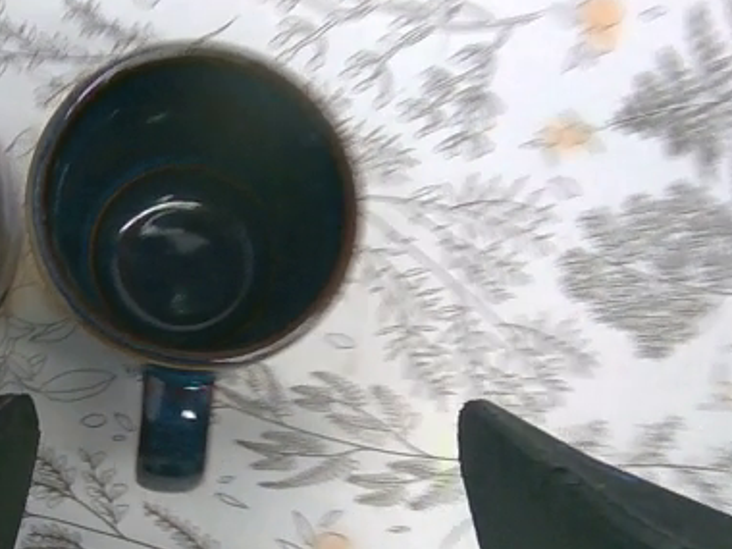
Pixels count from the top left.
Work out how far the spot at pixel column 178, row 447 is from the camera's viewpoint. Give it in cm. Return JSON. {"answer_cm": 14.4}
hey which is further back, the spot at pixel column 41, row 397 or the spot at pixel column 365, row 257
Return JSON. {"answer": "spot at pixel column 365, row 257"}
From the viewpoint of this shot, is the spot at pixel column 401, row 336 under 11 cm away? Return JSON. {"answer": false}
